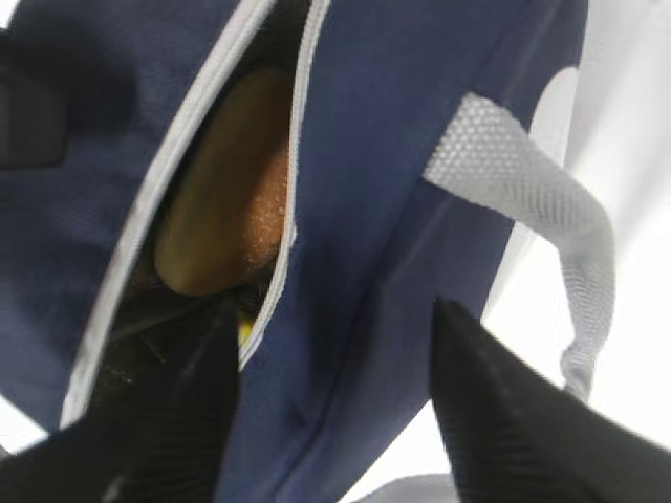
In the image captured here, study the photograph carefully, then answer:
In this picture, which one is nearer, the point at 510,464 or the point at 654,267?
the point at 510,464

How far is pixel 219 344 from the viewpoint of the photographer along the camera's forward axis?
102 mm

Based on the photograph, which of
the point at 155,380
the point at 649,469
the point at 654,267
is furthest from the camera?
the point at 654,267

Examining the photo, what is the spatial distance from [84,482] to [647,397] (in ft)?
0.988

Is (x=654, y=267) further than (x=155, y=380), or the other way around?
(x=654, y=267)

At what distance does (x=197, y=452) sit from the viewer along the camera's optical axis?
9.0 centimetres

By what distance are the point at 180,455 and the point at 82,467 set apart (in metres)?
0.020

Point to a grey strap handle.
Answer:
(524, 178)

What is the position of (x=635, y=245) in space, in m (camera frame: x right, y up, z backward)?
(0.161, -0.007, -0.281)

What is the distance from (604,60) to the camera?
0.286 meters

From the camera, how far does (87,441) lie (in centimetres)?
6.9

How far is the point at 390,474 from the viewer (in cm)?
33.4

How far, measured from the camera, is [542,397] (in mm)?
80

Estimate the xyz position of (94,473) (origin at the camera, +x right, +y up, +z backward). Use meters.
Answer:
(-0.029, -0.028, -0.061)

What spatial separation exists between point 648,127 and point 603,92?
0.030 metres

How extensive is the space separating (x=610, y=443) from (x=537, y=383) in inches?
0.69

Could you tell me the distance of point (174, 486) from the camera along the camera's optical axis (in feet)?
0.252

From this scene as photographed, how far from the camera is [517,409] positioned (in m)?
0.077
